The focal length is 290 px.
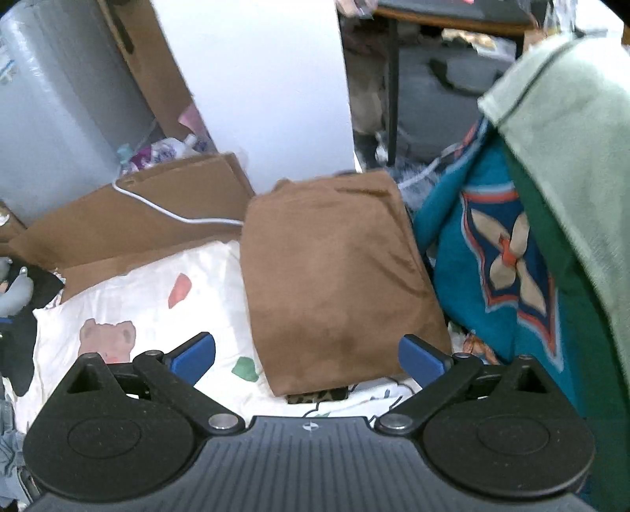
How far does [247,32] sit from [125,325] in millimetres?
626

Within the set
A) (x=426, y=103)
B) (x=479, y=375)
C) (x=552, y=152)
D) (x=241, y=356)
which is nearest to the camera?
(x=479, y=375)

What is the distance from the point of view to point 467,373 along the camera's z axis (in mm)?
72

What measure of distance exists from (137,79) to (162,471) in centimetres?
86.9

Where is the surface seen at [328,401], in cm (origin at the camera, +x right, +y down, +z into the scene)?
(2.3, 20.4, 40.8)

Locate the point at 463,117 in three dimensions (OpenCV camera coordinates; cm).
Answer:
(34.6, -34.5, 54.5)

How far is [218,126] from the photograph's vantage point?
42.5 cm

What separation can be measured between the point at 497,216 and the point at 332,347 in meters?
0.260

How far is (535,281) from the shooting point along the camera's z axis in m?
0.219

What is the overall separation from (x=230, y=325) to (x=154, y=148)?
0.395 metres

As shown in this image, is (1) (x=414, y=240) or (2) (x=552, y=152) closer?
(2) (x=552, y=152)

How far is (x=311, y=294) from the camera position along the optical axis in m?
0.403

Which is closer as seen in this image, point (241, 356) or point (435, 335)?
point (435, 335)

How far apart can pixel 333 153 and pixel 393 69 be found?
230 millimetres

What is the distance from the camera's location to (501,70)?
0.437 metres

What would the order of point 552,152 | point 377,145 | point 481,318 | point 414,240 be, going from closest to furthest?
point 552,152 < point 481,318 < point 414,240 < point 377,145

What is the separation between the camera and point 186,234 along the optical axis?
2.051 ft

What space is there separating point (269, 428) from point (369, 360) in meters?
0.340

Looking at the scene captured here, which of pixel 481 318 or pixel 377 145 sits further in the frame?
pixel 377 145

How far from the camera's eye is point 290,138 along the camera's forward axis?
1.528 feet

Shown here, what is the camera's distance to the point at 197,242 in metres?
0.641

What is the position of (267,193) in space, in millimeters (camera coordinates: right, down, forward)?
(-80, -128, 501)

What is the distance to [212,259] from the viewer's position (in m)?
0.591
